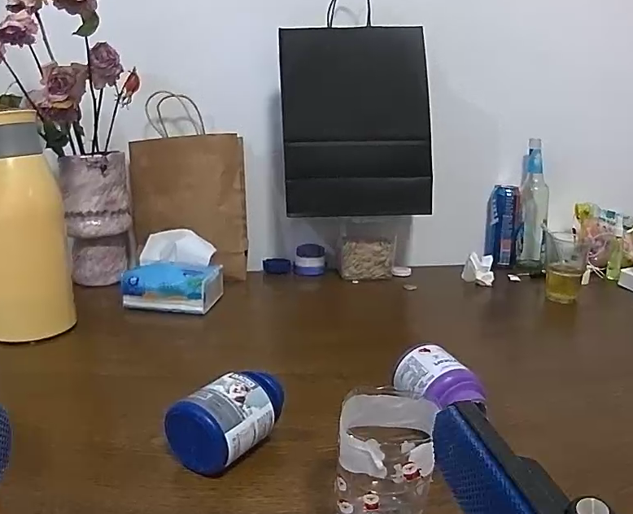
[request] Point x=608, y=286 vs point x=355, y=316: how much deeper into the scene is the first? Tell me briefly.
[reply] I'd say 14.9 cm.
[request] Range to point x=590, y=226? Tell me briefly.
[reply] Point x=590, y=226 sits about 98.4 cm away.
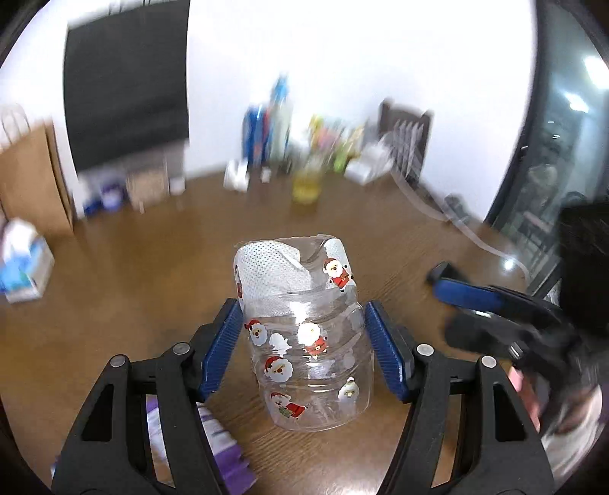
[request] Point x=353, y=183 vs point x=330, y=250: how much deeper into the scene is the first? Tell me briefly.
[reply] I'd say 50.6 cm.
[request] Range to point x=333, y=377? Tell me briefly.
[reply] Point x=333, y=377 sits about 9.1 cm away.
